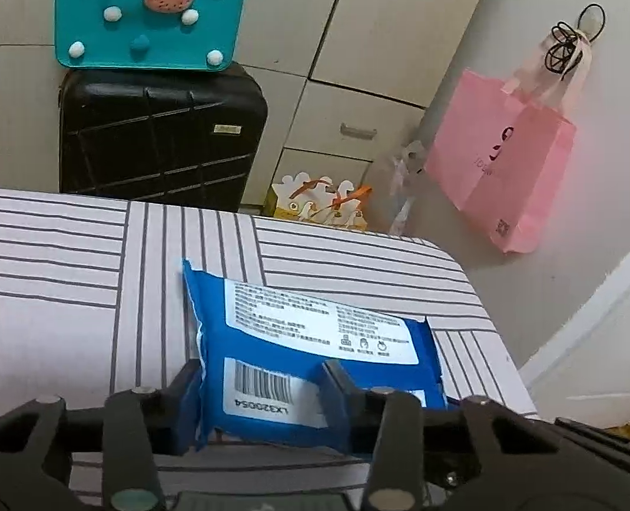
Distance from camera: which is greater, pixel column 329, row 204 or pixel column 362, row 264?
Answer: pixel column 329, row 204
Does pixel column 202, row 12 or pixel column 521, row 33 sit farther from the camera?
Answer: pixel column 521, row 33
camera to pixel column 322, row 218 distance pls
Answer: 1.067 metres
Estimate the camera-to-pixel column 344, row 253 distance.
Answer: 0.261 metres
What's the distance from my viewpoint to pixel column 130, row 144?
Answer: 0.659 metres
